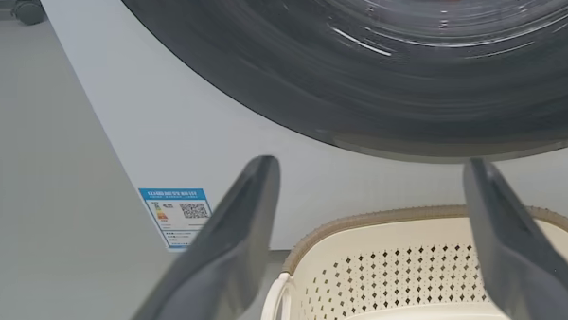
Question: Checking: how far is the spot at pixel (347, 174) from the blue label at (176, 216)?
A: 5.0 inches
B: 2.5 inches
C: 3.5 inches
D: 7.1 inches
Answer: D

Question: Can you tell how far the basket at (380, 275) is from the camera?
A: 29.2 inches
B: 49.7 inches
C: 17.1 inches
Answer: C

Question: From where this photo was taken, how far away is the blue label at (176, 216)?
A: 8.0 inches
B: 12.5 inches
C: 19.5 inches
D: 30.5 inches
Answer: C

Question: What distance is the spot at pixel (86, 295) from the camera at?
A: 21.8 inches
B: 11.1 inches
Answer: A

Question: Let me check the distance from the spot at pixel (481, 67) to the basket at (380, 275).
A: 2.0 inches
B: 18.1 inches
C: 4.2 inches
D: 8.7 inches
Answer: D

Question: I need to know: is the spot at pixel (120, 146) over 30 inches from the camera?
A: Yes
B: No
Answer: B

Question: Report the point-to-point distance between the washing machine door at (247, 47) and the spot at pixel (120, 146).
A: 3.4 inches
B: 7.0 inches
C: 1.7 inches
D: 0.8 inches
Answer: B

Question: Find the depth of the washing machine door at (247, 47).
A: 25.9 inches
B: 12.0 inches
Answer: B

